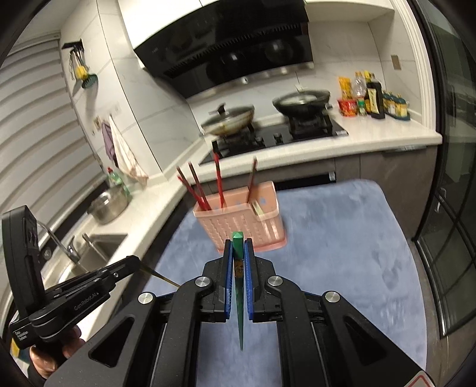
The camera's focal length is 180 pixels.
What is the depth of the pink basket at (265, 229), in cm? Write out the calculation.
Physical size ≈ 17.8 cm
Edges: (205, 230), (279, 213)
Apparent size = √((279 − 205)² + (230 − 213)²) = 76 px
Distance = focal length × physical size / apparent size = 180 × 17.8 / 76 = 42.2 cm
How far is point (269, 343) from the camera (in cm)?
25.8
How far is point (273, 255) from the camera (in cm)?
42.2
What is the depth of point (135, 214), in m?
0.74
